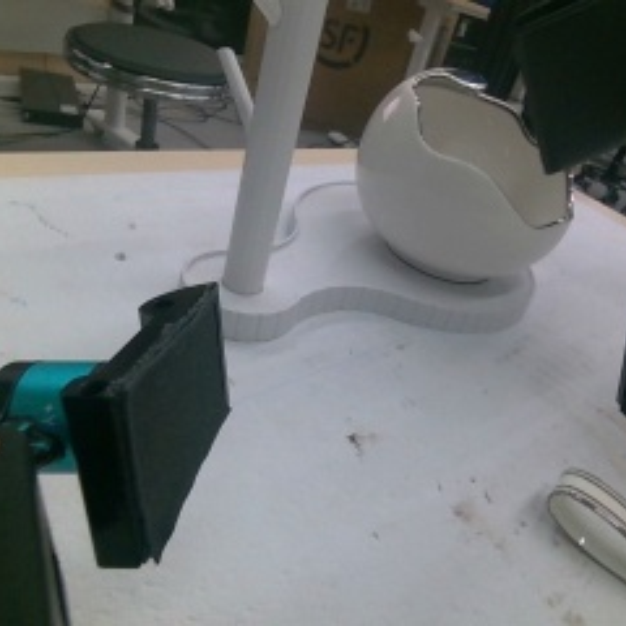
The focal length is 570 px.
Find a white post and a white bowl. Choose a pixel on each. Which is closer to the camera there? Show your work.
White post: at (293, 32), depth: about 21.2 cm
White bowl: at (468, 207), depth: about 29.2 cm
Compare the depths: 21.2 < 29.2
Answer: white post
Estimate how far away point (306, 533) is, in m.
0.191
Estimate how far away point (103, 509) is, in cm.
6.9
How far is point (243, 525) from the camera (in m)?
0.186
